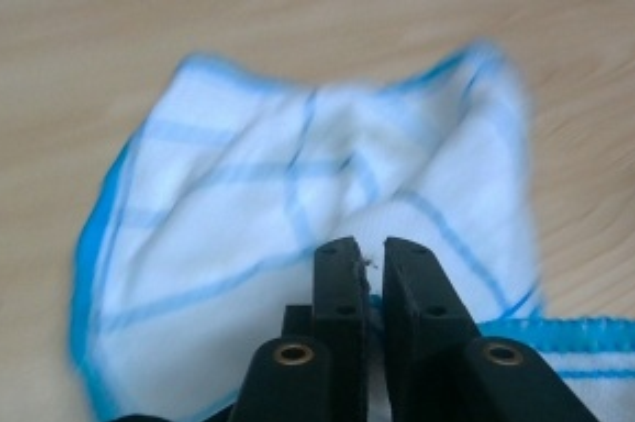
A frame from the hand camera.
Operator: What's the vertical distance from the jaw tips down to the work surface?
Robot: 56 mm
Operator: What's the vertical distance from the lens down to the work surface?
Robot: 152 mm
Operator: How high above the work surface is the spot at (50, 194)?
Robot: 0 mm
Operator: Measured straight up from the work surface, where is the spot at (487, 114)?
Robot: 17 mm
